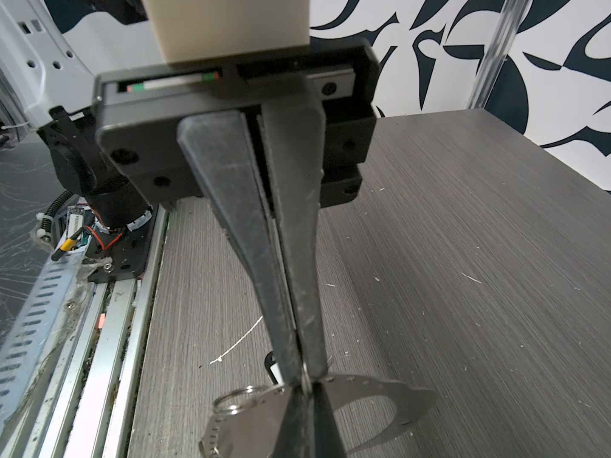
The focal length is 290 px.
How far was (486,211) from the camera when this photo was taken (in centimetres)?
43.7

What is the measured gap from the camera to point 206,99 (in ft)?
0.29

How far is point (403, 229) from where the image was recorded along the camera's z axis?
0.41 metres

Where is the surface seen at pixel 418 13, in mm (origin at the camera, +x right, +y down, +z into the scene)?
(239, -424, 603)

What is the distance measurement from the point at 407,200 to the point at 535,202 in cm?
21.1

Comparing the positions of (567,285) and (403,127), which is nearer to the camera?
(567,285)

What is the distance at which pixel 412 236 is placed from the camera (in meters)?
0.40

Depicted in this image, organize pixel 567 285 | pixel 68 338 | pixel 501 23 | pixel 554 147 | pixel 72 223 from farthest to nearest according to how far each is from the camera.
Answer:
pixel 501 23 → pixel 554 147 → pixel 72 223 → pixel 567 285 → pixel 68 338

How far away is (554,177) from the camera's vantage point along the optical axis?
1.651ft

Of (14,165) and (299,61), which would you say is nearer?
(299,61)

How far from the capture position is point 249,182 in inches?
3.31

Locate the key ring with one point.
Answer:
[359,381]

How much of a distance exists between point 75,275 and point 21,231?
0.458 feet

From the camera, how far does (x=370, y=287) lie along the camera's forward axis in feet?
1.11

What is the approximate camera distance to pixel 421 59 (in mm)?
665

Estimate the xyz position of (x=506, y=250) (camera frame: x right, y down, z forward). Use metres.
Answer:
(0.274, 0.028, 0.380)

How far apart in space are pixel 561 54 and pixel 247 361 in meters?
0.74

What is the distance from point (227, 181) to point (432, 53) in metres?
0.76
